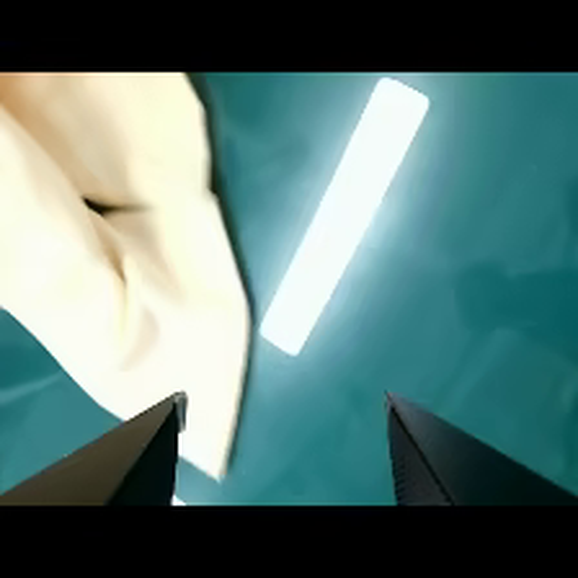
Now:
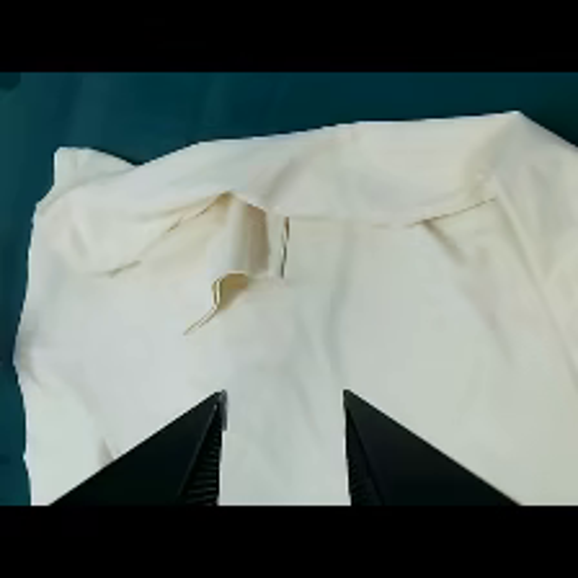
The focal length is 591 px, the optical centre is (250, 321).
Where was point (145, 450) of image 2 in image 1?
on the gripper
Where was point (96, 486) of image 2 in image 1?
on the gripper
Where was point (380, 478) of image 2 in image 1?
on the gripper
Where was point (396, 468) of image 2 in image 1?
on the gripper
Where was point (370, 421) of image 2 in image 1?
on the gripper
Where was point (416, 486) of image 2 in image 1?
on the gripper
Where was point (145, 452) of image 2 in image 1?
on the gripper
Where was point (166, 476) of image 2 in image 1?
on the gripper
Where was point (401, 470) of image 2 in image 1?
on the gripper
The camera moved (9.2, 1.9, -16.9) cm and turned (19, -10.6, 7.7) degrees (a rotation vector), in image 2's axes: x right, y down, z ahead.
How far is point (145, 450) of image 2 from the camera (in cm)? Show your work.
In image 1: it moves with the camera, so can't triangulate
Estimated depth ≈ 12.7 cm
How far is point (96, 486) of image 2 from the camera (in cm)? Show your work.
In image 1: it moves with the camera, so can't triangulate
Estimated depth ≈ 11.1 cm
